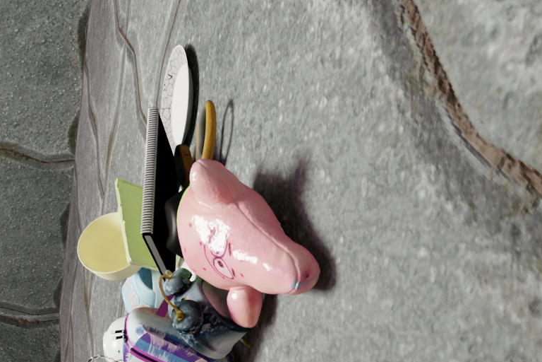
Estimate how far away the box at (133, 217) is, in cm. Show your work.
Endpoints: (126, 180), (141, 267)
Real size ~ 14.1 cm
Size in the image = sqrt((141 - 126)**2 + (267 - 180)**2) = 88 px
Focal length ~ 650 px
Distance = focal length * real size / size in the image = 650 * 14.1 / 88 = 104.1 cm
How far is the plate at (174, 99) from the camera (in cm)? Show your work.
Endpoints: (176, 45), (172, 153)
Real size ~ 17.8 cm
Size in the image = sqrt((176 - 172)**2 + (153 - 45)**2) = 108 px
Distance = focal length * real size / size in the image = 650 * 17.8 / 108 = 107.1 cm
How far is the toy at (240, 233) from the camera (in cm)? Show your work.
Endpoints: (196, 160), (308, 291)
Real size ~ 17.2 cm
Size in the image = sqrt((308 - 196)**2 + (291 - 160)**2) = 172 px
Distance = focal length * real size / size in the image = 650 * 17.2 / 172 = 65.0 cm
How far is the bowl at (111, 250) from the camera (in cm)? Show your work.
Endpoints: (96, 218), (121, 280)
Real size ~ 11.2 cm
Size in the image = sqrt((121 - 96)**2 + (280 - 218)**2) = 67 px
Distance = focal length * real size / size in the image = 650 * 11.2 / 67 = 108.7 cm
